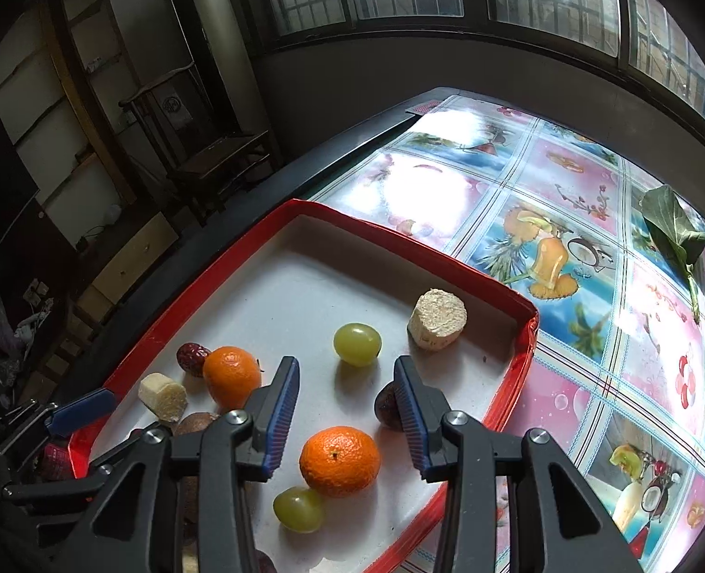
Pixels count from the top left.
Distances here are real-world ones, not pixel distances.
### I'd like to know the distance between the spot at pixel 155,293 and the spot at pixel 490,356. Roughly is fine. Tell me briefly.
Somewhere around 11 inches.

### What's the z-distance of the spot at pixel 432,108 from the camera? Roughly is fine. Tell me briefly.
14 inches, roughly.

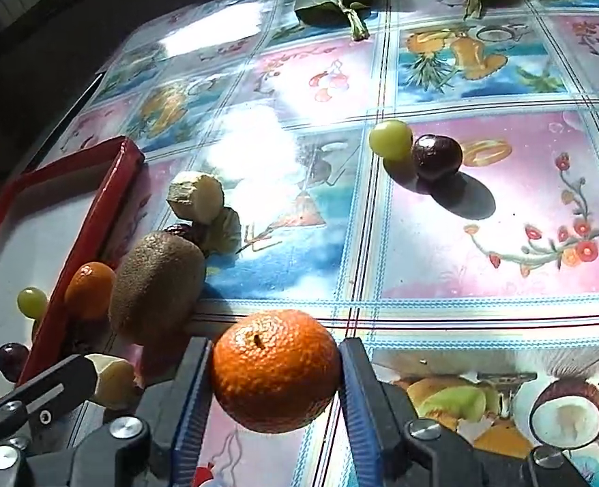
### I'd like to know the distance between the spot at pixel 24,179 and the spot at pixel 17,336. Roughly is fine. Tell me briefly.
Somewhere around 8 inches.

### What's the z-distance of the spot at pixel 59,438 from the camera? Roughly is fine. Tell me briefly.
8 inches, roughly.

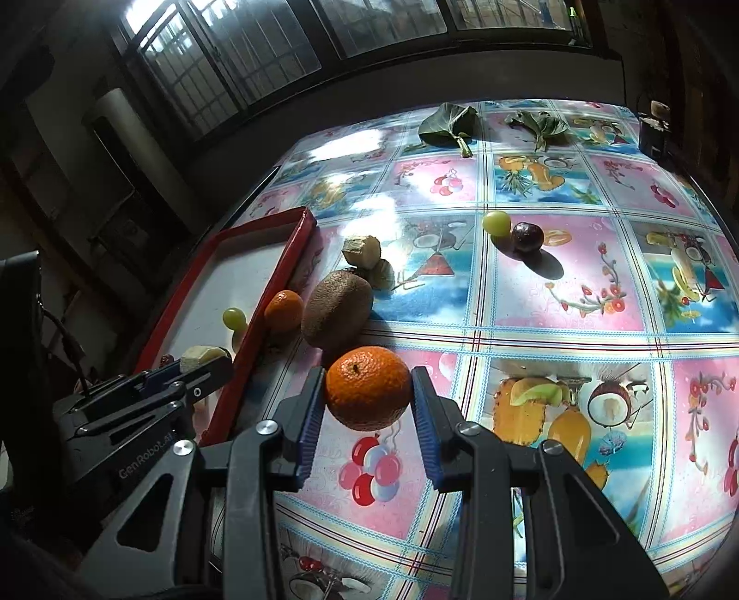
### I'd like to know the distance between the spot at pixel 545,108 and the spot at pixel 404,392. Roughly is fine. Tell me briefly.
Somewhere around 21 inches.

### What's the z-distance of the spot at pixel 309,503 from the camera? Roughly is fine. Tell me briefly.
6 inches, roughly.

